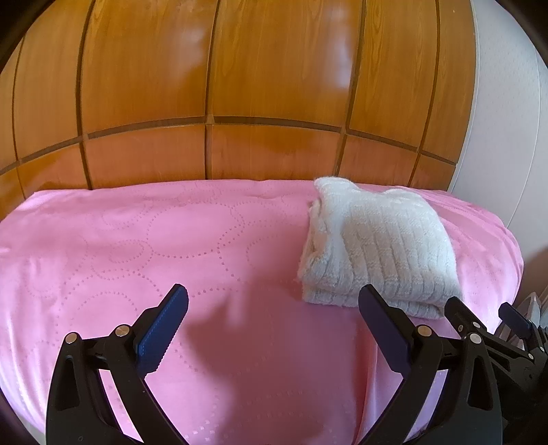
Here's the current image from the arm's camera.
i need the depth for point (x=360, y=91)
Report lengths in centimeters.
Close to 45.9 cm.
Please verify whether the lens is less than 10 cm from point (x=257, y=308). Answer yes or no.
No.
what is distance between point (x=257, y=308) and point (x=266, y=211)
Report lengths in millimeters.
212 mm
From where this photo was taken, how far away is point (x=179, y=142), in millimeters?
The camera is 456 mm from point (x=179, y=142).
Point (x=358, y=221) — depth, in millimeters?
Maybe 248 mm.
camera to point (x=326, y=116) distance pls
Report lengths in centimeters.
About 49.7 cm from the camera.
